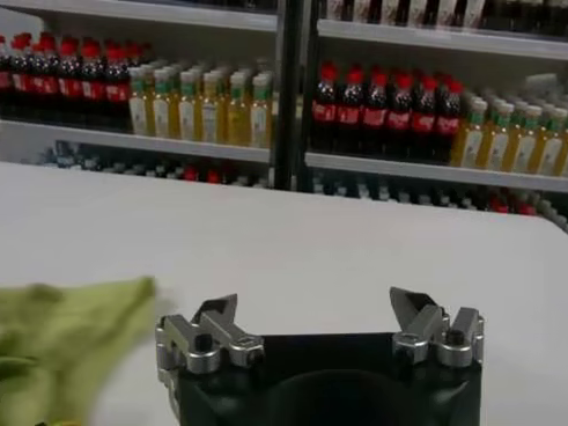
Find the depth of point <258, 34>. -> 130.6 cm
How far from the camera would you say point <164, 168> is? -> 135.1 cm
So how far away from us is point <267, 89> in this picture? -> 110.9 cm
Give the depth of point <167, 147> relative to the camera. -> 116.3 cm
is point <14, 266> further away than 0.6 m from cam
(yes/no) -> no
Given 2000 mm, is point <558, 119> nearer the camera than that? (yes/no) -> yes
